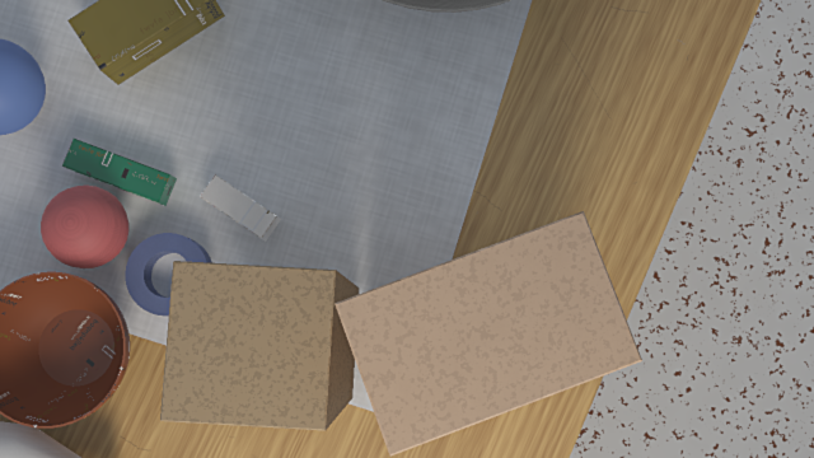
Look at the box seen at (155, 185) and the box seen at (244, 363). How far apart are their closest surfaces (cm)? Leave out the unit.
8.0
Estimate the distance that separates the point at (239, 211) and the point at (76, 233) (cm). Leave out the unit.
10.7
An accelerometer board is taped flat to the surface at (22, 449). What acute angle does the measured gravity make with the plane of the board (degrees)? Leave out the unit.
42
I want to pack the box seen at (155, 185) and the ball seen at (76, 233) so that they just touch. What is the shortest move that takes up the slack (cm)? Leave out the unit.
0.6
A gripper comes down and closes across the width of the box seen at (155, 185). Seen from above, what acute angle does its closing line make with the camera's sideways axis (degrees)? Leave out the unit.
67
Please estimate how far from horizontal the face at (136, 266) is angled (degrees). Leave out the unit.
1
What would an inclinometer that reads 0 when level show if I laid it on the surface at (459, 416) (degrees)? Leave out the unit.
0
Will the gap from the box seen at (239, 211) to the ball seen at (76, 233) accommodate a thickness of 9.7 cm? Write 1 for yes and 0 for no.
0
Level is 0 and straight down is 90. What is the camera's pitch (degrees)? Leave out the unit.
84
